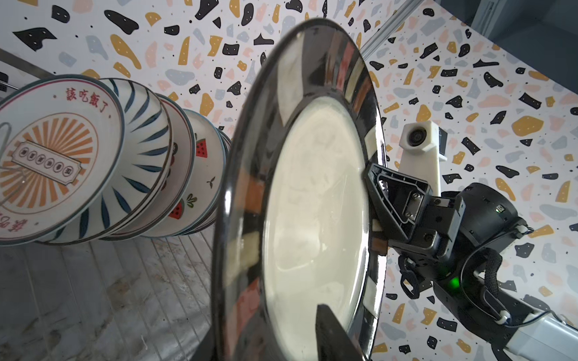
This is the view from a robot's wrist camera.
How far from the camera would you say the spot at 465,163 is (metres)?
Answer: Around 0.707m
Find the sunburst plate and give the pixel.
Answer: 46,163
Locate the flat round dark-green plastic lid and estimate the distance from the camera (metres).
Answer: Not in the image
